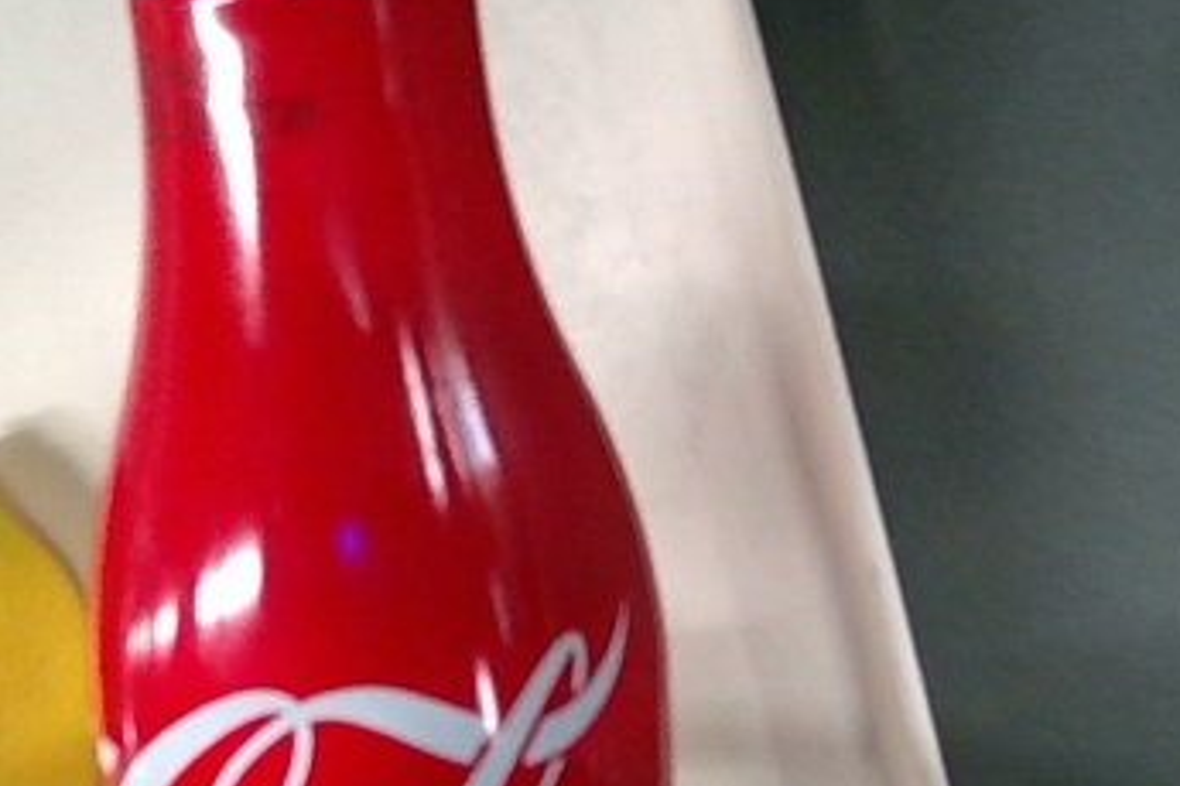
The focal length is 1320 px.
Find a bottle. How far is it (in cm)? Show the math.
Location: (388, 743)
Edge pixels: (119, 454), (604, 428)
Size in the image = √((604 - 119)² + (454 - 428)²) = 486 px
Real size ≈ 3.7 cm
Distance = focal length · real size / size in the image = 1320 · 3.7 / 486 = 10.0 cm
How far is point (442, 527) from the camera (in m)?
0.09
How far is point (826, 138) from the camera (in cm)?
16.5
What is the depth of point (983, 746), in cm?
17.4
